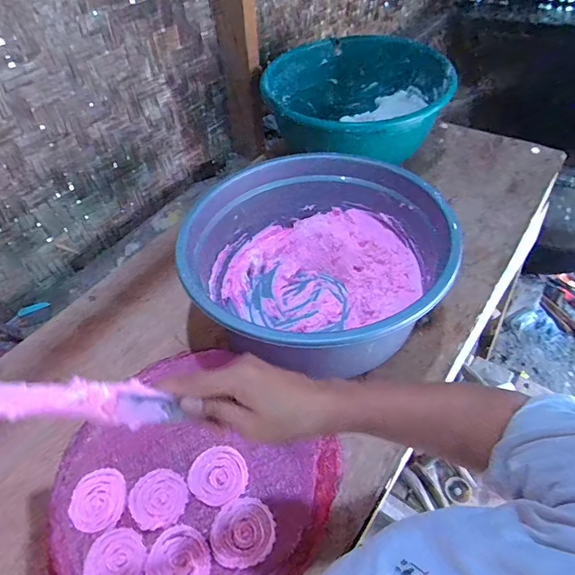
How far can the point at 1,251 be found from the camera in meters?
0.86

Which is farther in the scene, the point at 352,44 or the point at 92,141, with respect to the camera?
the point at 352,44

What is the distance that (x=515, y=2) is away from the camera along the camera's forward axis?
1.76 metres

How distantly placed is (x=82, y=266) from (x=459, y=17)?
191.4 centimetres

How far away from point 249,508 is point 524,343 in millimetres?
1562

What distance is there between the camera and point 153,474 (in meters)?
0.58

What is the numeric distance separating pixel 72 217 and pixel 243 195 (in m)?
0.42

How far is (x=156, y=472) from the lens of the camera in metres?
0.58

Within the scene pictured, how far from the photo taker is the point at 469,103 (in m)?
2.16

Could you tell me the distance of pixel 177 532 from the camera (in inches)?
20.93

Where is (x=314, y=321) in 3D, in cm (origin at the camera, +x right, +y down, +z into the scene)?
(4.7, 5.8, 74.1)

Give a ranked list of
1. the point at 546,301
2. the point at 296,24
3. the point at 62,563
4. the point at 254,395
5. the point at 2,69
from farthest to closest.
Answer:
the point at 546,301, the point at 296,24, the point at 2,69, the point at 62,563, the point at 254,395

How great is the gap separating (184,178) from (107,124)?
271mm

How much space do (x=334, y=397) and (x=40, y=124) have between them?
2.598 ft

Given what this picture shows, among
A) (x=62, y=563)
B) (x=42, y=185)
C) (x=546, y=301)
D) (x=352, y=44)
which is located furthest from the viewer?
(x=546, y=301)

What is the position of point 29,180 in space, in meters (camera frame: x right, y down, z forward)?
(-0.508, -0.210, 0.845)

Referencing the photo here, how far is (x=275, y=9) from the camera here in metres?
1.14

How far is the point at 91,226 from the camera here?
3.290 feet

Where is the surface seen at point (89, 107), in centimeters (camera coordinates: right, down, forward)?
(-40.5, -36.8, 87.7)

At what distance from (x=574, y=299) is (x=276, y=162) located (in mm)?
1571

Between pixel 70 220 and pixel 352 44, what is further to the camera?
pixel 352 44

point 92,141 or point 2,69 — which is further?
point 92,141

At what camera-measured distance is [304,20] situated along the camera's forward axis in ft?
4.14
